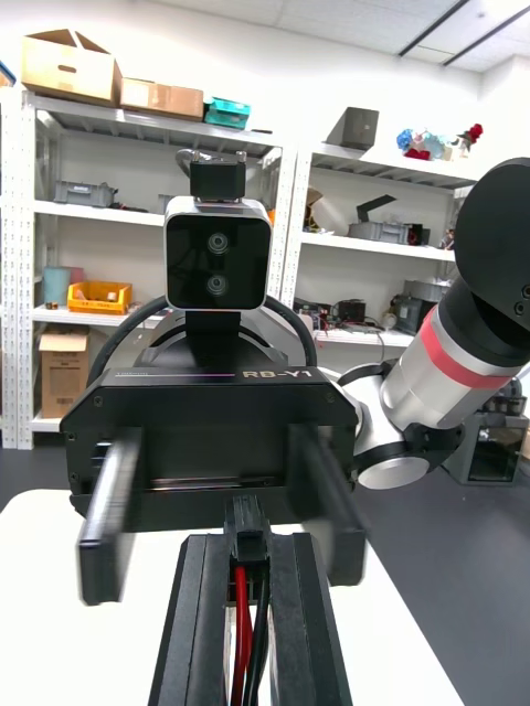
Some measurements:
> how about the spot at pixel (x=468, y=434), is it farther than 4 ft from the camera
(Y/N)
Y
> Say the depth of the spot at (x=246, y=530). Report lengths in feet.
0.4
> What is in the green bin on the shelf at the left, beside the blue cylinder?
The bin beside the blue cylinder is yellow-orange, not green.
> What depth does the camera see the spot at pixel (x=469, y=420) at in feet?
9.1
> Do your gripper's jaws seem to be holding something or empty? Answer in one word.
Empty
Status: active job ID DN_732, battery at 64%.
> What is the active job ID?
It's DN_732.
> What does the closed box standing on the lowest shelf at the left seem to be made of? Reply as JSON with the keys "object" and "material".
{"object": "box", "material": "cardboard"}
